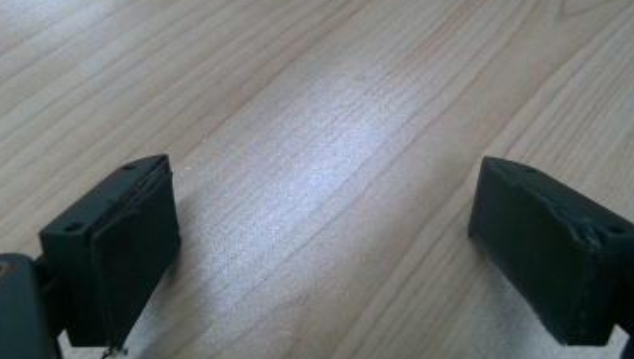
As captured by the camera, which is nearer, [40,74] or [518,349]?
[518,349]

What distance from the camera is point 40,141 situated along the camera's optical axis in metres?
0.108

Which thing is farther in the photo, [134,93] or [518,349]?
[134,93]

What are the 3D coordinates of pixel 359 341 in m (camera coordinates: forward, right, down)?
(0.092, 0.010, 0.040)

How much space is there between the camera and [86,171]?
0.105m

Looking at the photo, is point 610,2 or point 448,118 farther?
point 610,2

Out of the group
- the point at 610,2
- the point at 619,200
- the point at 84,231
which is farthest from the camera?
the point at 610,2

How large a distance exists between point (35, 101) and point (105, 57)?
0.026 meters

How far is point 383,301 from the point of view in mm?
96

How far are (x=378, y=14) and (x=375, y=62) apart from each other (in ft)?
0.077

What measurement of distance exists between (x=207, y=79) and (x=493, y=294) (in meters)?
0.107

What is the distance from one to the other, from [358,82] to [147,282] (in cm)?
8.8

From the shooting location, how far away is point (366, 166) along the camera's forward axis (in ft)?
0.368

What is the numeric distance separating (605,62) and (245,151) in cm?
13.0

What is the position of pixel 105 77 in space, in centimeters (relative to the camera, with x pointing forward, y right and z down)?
(12.0, -7.1, -3.4)

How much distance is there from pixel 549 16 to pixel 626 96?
0.129ft

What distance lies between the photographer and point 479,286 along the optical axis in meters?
0.100

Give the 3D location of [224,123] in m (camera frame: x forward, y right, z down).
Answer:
(0.115, -0.029, -0.017)

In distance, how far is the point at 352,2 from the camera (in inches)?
5.58

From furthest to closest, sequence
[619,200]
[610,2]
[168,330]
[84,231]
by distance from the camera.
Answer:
[610,2], [619,200], [168,330], [84,231]

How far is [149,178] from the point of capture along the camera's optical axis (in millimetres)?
79

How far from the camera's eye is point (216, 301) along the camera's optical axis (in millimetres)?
93

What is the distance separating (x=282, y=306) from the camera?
3.68 inches
